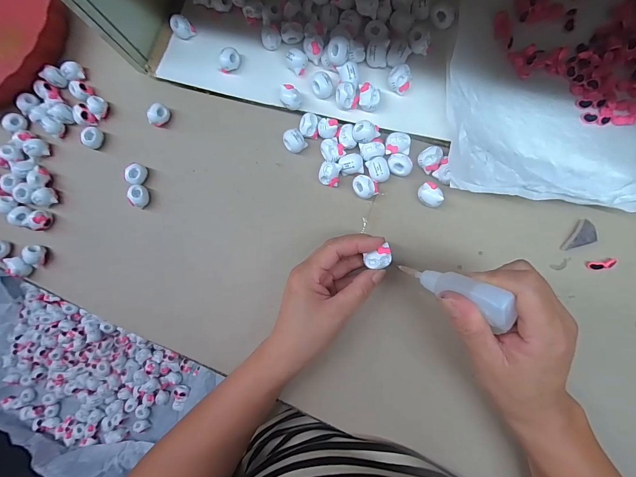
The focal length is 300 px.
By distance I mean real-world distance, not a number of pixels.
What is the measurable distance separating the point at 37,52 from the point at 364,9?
0.404 m

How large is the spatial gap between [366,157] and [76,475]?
0.749 metres

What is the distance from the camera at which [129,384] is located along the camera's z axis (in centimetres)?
58.5

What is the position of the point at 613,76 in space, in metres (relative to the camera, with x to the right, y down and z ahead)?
(0.283, -0.155, 0.289)

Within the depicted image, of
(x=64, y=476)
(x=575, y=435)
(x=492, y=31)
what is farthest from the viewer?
(x=64, y=476)

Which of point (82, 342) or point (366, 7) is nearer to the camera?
point (366, 7)

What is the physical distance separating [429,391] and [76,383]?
0.675 meters

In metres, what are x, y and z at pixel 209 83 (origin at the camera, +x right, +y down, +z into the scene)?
(-0.129, -0.184, 0.359)

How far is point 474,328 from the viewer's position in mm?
201

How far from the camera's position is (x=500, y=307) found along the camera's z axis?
0.190 m

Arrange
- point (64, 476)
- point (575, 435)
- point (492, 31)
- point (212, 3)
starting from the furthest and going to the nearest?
point (64, 476) → point (212, 3) → point (492, 31) → point (575, 435)

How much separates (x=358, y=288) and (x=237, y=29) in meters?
0.339

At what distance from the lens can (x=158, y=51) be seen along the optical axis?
1.227ft

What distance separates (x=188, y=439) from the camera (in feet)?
0.921

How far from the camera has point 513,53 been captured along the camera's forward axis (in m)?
0.310

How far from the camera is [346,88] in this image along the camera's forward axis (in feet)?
1.010

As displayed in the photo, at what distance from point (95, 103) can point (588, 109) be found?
544 mm

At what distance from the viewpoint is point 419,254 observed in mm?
313

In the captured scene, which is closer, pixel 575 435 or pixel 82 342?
pixel 575 435

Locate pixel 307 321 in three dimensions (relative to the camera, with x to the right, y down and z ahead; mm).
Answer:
(-9, 70, 256)

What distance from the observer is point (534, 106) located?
11.80 inches

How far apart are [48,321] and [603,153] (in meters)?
0.903

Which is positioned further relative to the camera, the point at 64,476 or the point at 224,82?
the point at 64,476
